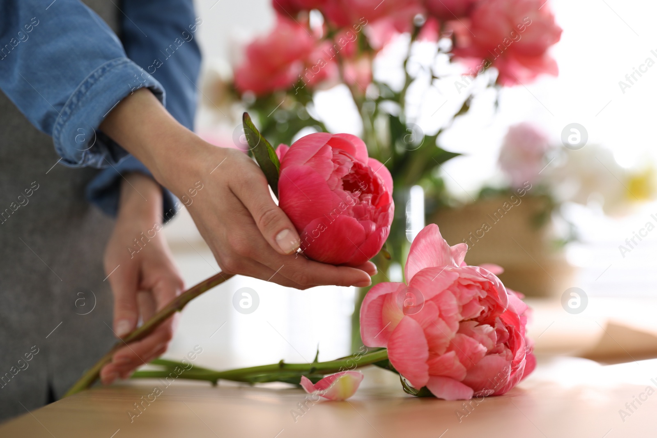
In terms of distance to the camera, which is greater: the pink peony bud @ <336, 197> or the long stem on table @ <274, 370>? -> I'd go with the long stem on table.
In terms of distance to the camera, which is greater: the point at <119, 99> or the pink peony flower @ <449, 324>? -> I'd go with the point at <119, 99>.
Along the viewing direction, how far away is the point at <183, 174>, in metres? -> Roughly 0.569 metres.
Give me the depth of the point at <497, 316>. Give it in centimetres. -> That's 54.2 centimetres.
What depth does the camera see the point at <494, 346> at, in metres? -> Close to 0.533 metres.
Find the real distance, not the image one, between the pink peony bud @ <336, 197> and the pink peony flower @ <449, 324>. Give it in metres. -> 0.134 metres
